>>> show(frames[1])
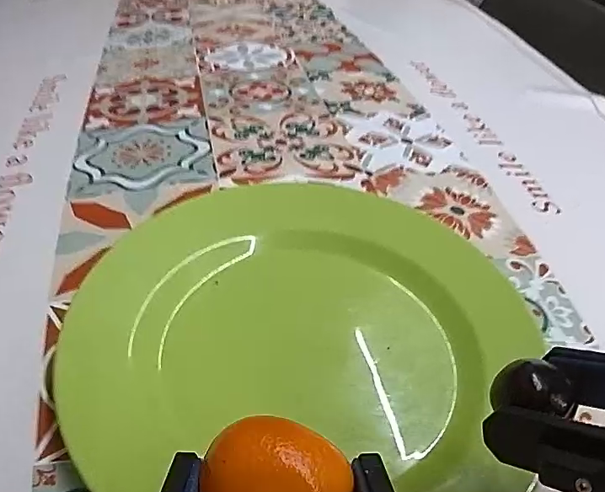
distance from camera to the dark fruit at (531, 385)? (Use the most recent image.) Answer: about 5.3 inches
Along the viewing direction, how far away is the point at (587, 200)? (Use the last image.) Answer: about 14.8 inches
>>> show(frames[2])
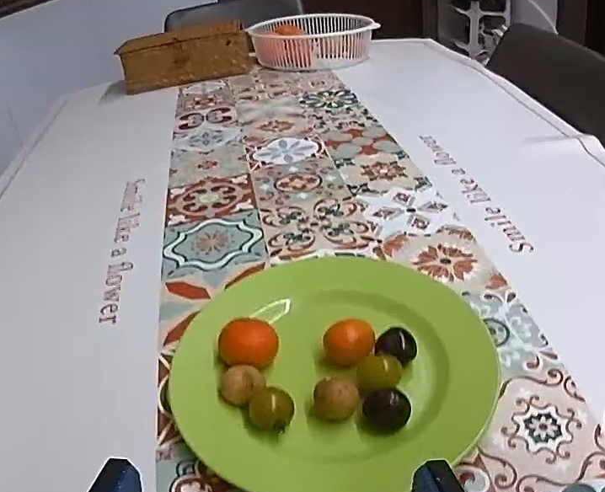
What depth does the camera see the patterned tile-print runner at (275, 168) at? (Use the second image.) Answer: about 24.6 inches
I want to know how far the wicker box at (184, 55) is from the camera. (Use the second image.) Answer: about 38.2 inches
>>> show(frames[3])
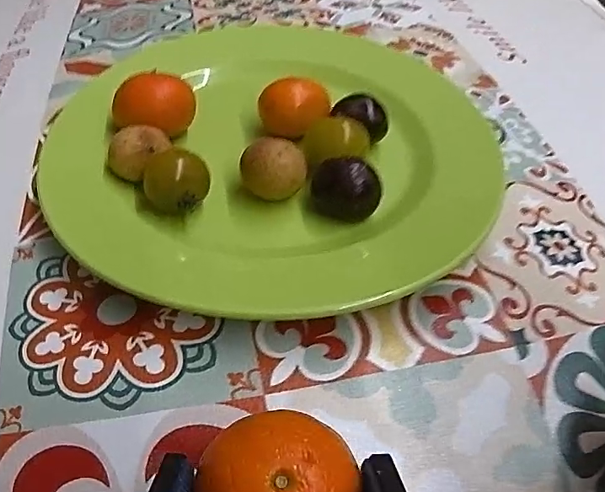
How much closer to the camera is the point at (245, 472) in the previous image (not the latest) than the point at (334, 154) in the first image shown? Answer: 4.0 inches
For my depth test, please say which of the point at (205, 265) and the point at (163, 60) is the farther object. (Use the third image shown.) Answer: the point at (163, 60)
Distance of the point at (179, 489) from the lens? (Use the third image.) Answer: about 3.8 inches
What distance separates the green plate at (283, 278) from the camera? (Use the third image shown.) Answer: about 7.3 inches
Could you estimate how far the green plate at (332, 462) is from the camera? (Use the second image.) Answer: about 11.1 inches
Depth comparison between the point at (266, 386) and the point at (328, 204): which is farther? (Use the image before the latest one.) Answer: the point at (328, 204)
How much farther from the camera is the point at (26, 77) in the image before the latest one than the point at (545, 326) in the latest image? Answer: 61.8 inches
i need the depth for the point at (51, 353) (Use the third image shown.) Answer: about 7.0 inches
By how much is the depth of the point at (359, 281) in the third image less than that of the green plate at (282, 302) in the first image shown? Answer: 2.6 inches
